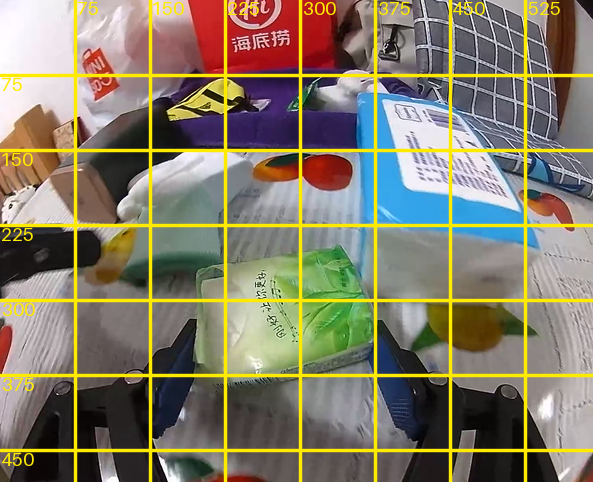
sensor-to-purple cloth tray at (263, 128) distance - 23.3 centimeters
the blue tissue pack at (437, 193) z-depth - 10.2 centimeters
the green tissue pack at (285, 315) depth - 10.2 centimeters
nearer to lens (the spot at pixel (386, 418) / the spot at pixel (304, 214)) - the spot at pixel (386, 418)
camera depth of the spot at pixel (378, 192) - 10.5 centimeters
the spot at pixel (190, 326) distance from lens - 9.9 centimeters
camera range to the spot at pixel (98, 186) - 17.0 centimeters
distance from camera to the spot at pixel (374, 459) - 8.1 centimeters
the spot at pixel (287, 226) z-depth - 17.7 centimeters
